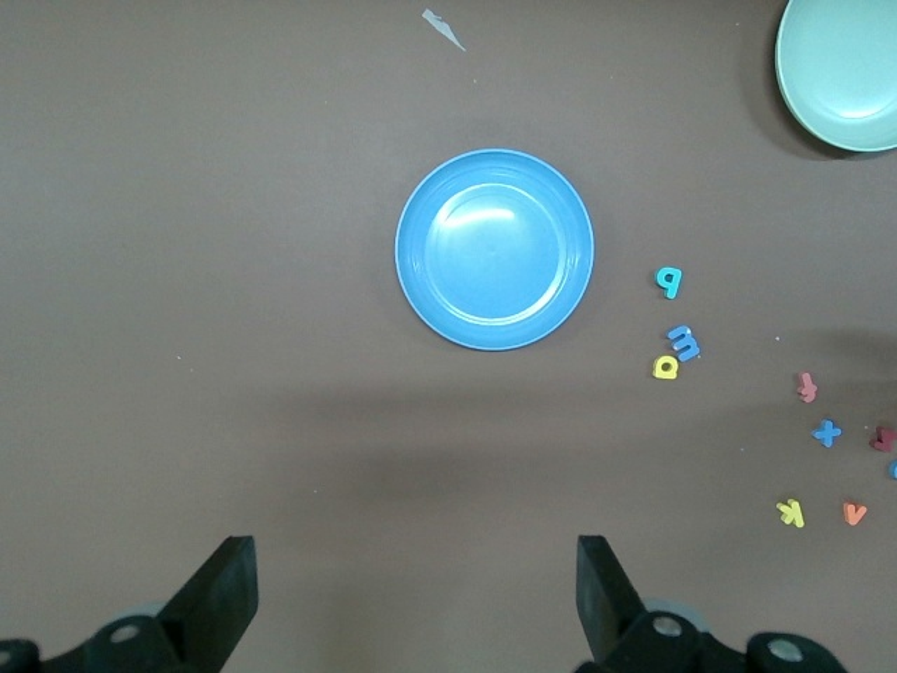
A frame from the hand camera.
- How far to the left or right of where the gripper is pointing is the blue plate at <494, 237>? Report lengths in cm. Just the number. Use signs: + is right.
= 5.1
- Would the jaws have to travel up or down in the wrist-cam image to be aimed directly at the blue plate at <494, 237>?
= up
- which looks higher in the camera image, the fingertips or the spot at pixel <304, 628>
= the fingertips
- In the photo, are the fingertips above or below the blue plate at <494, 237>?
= below
